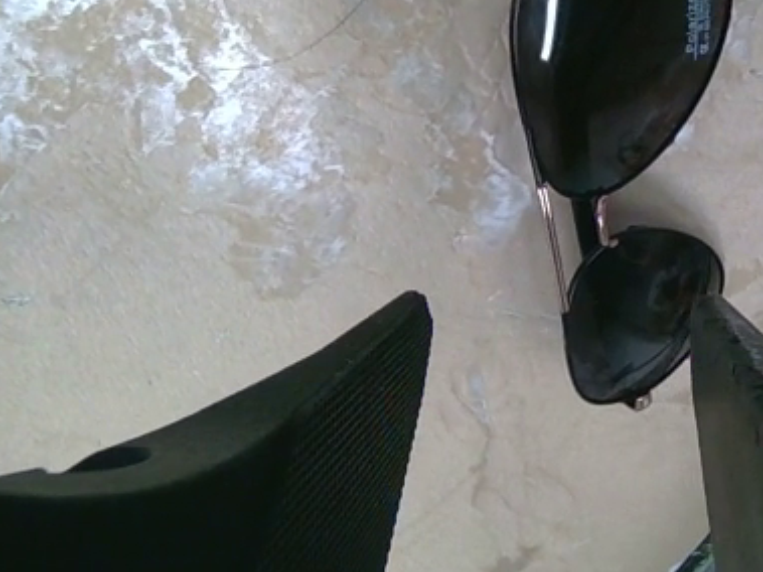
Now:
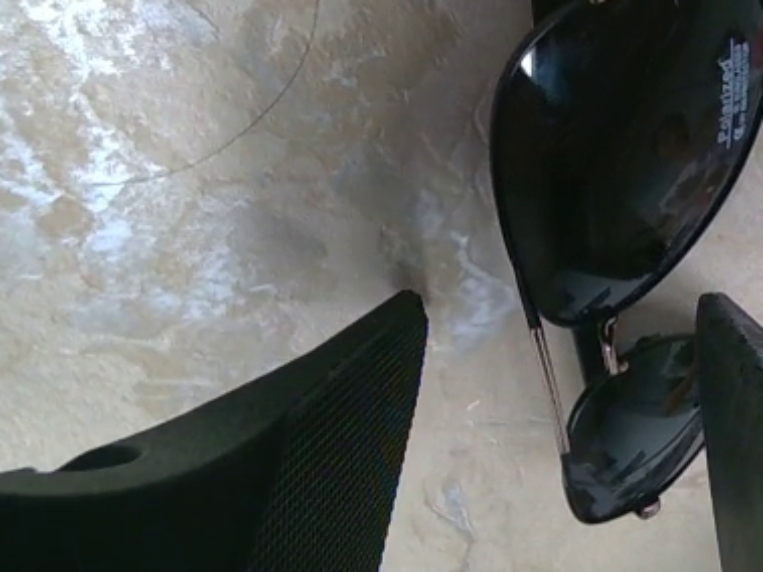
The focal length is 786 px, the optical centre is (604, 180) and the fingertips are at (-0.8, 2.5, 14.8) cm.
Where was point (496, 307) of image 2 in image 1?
[514, 202]
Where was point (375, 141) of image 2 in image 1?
[425, 48]
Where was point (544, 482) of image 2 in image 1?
[553, 381]
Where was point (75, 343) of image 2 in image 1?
[192, 203]
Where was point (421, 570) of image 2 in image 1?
[446, 461]
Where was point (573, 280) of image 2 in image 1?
[574, 161]
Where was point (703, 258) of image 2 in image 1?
[685, 171]
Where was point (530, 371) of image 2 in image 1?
[541, 267]
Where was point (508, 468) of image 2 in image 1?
[522, 362]
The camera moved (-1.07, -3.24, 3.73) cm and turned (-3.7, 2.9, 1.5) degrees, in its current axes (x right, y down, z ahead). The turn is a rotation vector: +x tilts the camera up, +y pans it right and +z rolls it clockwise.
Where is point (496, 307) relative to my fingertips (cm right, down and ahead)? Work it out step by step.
Same point in image 1: (514, 202)
Lens distortion: small
Corrected for the turn = (514, 202) rotated by (3.7, -2.9, -1.5) degrees = (473, 154)
Parallax in y = 154 − 307 = -153 px
Pixels from centre = 154 − 180 = -26 px
Depth = (focal length × move down − pixels from centre × move ahead) / parallax = (786 × (-3.24) − (-26) × 3.73) / (-153) = (-2546.64 − (-96.98)) / (-153) = -2449.66 / (-153) = 16.0 cm
Right of the camera = (x − centre x) × depth / focal length = (496 − 604) × 16.0 / 786 = -2.2 cm
Down from the camera = (y − centre y) × depth / focal length = (307 − 180) × 16.0 / 786 = 2.6 cm
From the fingertips = (right, down, depth) − fingertips = (-2.2, 2.6, 16.0) − (-0.8, 2.5, 14.8) = (-1.4, 0.1, 1.2) cm
Would the fingertips close on that exact spot? maybe
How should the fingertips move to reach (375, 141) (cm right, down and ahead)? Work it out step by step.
Same point in image 1: (425, 48)
Lens distortion: small
Corrected for the turn = (425, 48) rotated by (3.7, -2.9, -1.5) degrees = (376, -2)
Parallax in y = -2 − 141 = -143 px
Pixels from centre = -2 − 180 = -182 px
Depth = (focal length × move down − pixels from centre × move ahead) / parallax = (786 × (-3.24) − (-182) × 3.73) / (-143) = (-2546.64 − (-678.86)) / (-143) = -1867.78 / (-143) = 13.1 cm
Right of the camera = (x − centre x) × depth / focal length = (375 − 604) × 13.1 / 786 = -3.8 cm
Down from the camera = (y − centre y) × depth / focal length = (141 − 180) × 13.1 / 786 = -0.7 cm
From the fingertips = (right, down, depth) − fingertips = (-3.8, -0.7, 13.1) − (-0.8, 2.5, 14.8) = (-3.0, -3.2, -1.7) cm
Would the fingertips close on that exact spot? no
